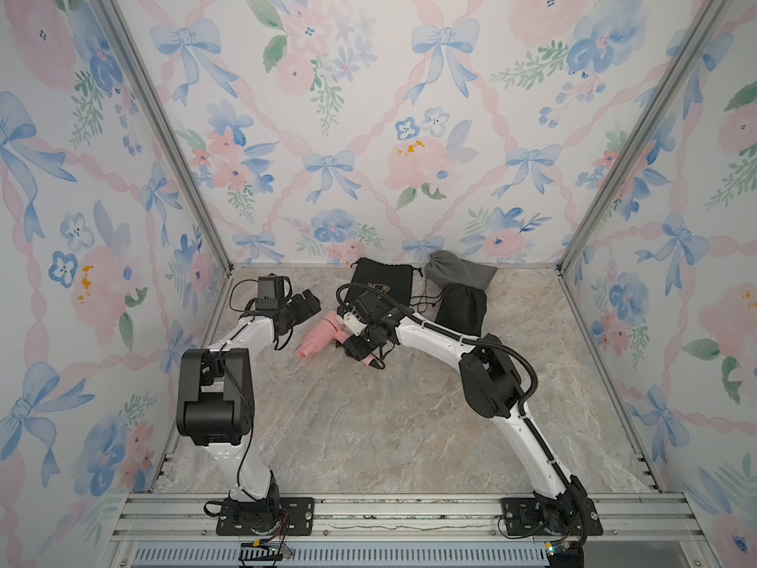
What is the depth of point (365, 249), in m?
1.210
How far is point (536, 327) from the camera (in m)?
1.073
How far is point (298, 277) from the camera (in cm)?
119.5
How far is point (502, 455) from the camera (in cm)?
84.2
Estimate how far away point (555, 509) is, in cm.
65.8
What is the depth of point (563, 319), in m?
1.089
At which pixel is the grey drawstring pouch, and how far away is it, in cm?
(444, 268), 112.7 cm
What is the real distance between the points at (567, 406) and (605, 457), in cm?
13.2
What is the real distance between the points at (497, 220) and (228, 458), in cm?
98.5
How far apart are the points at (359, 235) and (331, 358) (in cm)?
42.5
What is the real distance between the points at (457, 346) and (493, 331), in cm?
47.1
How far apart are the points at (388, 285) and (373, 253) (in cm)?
13.5
